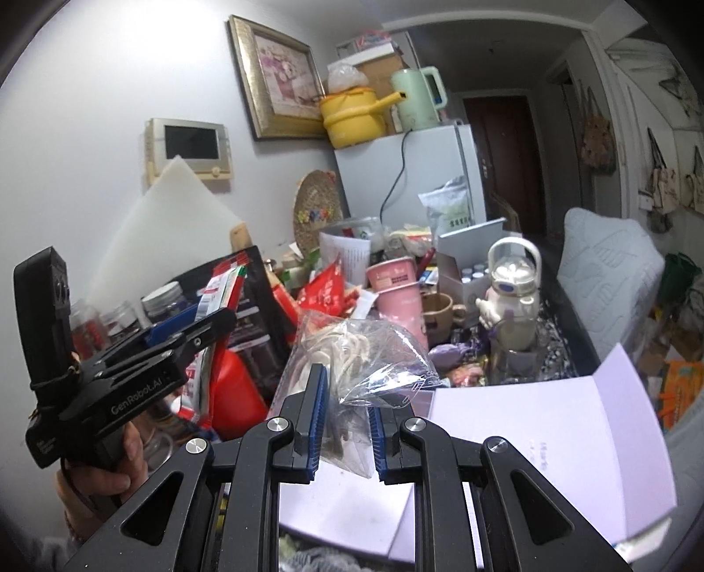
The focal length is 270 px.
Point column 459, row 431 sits 10 inches from the camera.
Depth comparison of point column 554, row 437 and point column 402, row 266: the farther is point column 402, row 266.
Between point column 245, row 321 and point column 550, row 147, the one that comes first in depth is point column 245, row 321.
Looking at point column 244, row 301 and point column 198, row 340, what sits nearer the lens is point column 198, row 340.
